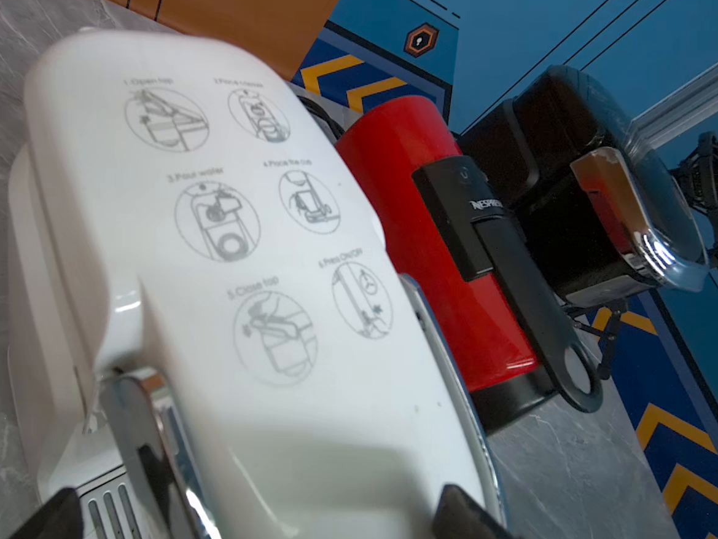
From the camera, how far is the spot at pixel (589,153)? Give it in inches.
I'd say 14.3 inches.

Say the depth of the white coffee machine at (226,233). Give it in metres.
I'd estimate 0.108 metres.

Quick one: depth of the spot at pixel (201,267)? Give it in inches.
Maybe 3.9 inches.

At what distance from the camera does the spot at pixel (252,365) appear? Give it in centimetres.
Depth: 9.4 centimetres.

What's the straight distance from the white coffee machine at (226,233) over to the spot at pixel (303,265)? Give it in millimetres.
approx 24 millimetres

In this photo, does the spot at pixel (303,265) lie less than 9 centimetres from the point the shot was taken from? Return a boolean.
False

